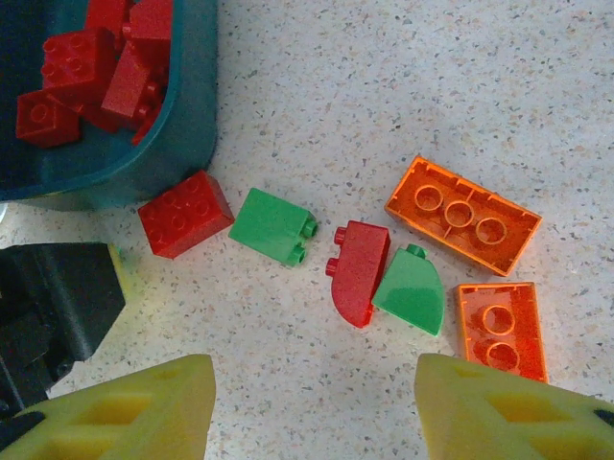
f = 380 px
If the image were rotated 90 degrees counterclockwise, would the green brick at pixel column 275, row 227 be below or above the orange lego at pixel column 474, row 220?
below
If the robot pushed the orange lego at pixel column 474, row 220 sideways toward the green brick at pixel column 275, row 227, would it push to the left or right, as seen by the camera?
left
